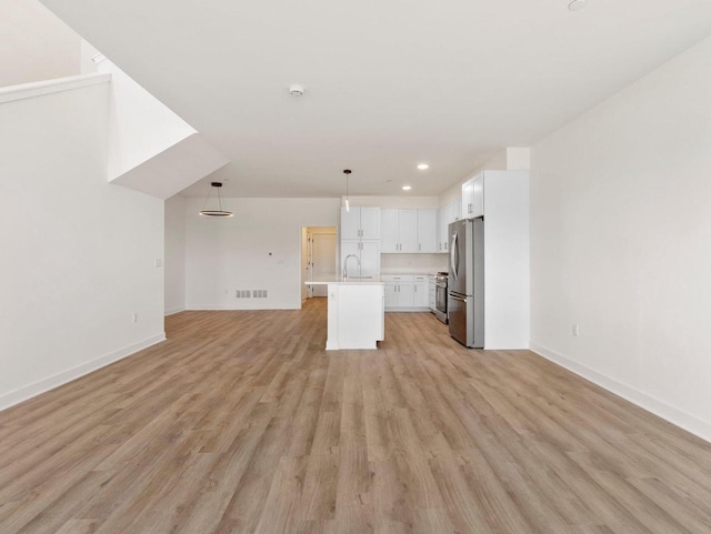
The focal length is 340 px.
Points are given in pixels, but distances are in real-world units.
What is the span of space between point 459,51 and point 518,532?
285cm

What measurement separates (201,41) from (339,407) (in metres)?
2.85

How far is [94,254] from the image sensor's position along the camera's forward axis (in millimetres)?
3766

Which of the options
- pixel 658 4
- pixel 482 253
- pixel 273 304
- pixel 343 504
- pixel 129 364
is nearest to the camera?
pixel 343 504

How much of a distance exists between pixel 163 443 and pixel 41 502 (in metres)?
0.62

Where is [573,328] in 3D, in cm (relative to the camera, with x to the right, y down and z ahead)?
(235, 66, 368)

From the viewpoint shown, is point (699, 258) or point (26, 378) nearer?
point (699, 258)

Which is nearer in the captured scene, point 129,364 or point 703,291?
point 703,291

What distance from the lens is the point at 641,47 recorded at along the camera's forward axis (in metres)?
2.40

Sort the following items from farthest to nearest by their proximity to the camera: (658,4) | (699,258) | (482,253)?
(482,253) > (699,258) > (658,4)

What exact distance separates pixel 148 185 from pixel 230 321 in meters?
3.18

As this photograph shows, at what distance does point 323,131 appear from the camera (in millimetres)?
3973

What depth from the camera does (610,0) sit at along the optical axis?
1.97 meters

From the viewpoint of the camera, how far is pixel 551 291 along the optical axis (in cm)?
409

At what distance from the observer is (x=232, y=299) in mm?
8461

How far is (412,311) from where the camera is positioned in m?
7.95

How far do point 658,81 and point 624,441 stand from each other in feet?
8.82

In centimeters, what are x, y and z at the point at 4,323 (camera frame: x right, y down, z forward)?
(-284, 46, 278)

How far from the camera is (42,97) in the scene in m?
3.12

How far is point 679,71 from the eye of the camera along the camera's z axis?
250 cm

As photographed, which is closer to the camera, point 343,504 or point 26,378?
point 343,504

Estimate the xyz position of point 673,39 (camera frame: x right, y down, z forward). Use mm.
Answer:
(2158, -1544, 2320)

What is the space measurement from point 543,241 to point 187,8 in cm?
419
